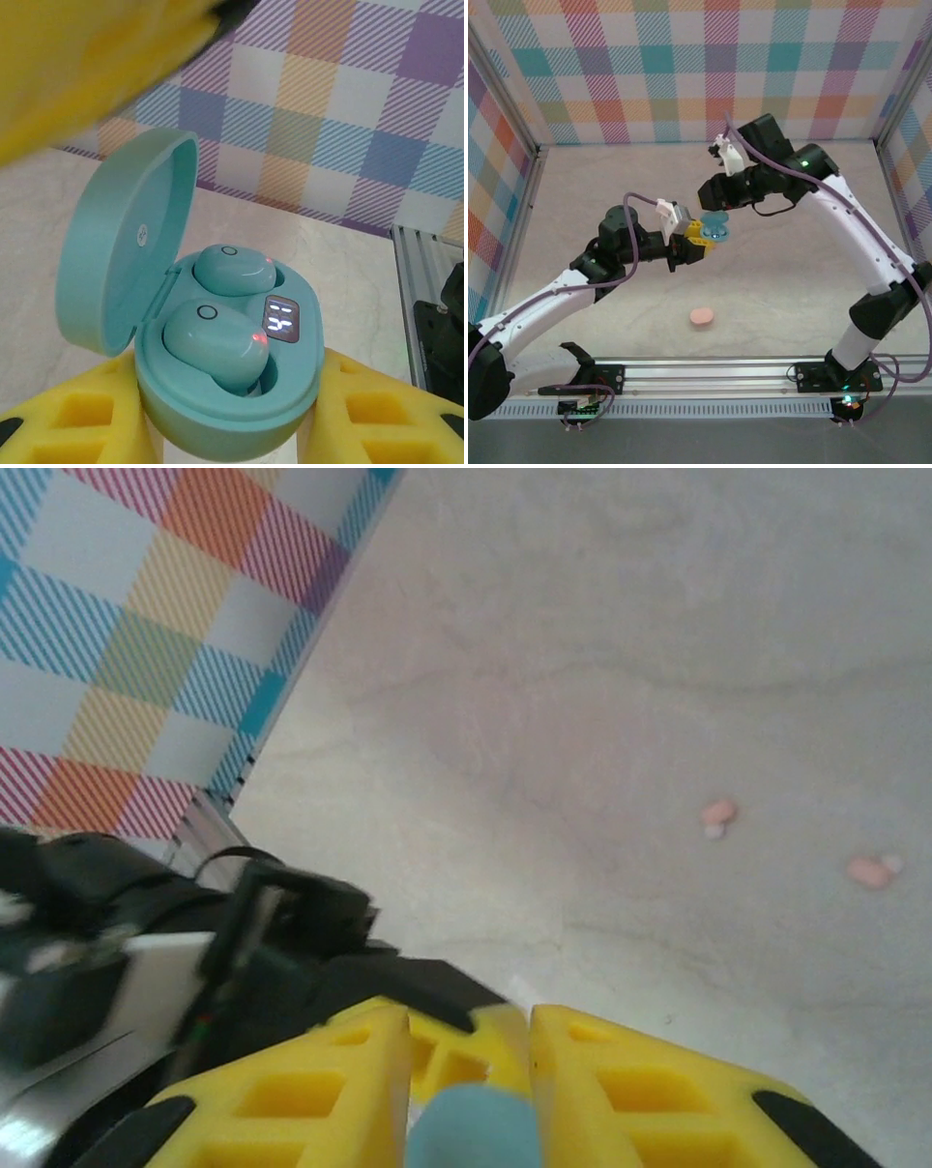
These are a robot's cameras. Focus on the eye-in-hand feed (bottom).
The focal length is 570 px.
Is the teal lid at (470,1132) less than 0.014 m away from the gripper tips or not? No
